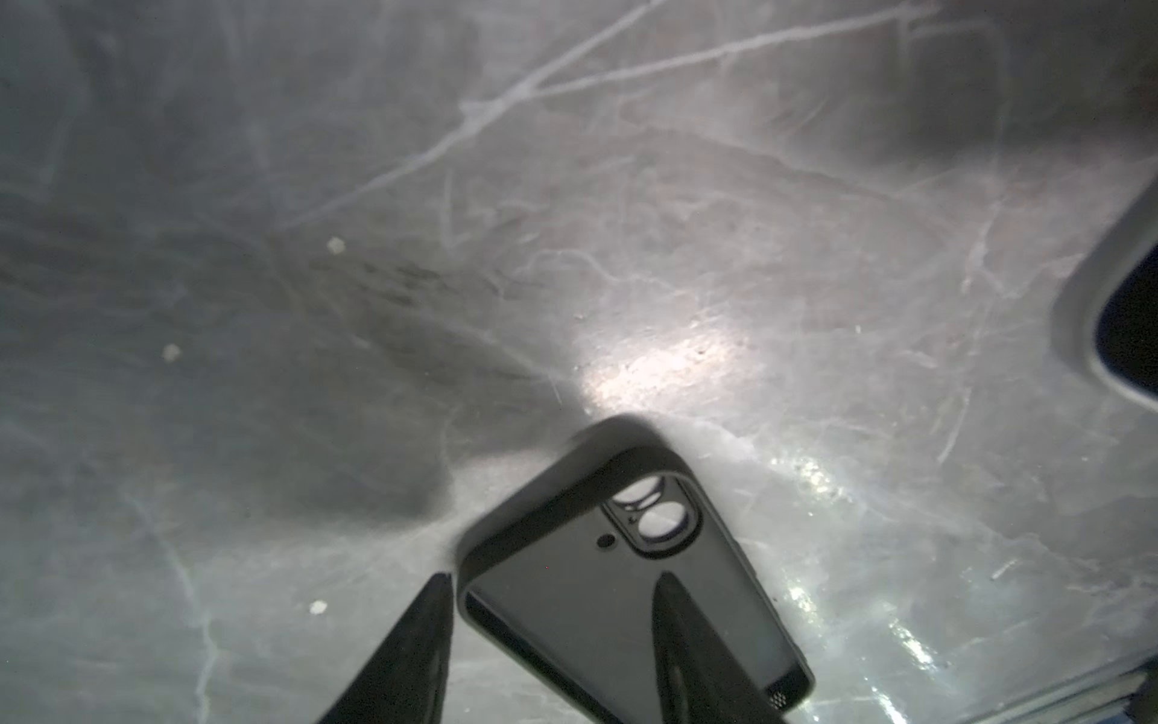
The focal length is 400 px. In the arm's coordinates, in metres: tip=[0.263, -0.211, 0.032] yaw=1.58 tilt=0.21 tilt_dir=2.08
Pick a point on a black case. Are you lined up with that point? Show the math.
Black case: pixel (552, 594)
Where the gripper would land: (541, 542)
Error right in the picture ≈ 0.005 m
Error up in the picture ≈ -0.025 m
Picture right, in the arm's axes = (cos(yaw), sin(yaw)) = (cos(1.58), sin(1.58)) = (-0.009, 1.000)
Picture up, in the arm's axes = (-sin(yaw), cos(yaw)) = (-1.000, -0.009)
Move = error right × picture right + error up × picture up = 0.005 × (-0.009, 1.000) + (-0.025) × (-1.000, -0.009) = (0.025, 0.005) m
Goal = tip + move = (0.263, -0.211) + (0.025, 0.005) = (0.288, -0.206) m
Length of the move = √(0.025² + 0.005²) = 0.025 m
Lined up (within 0.02 m)? 0.025 ≥ 0.02, so no
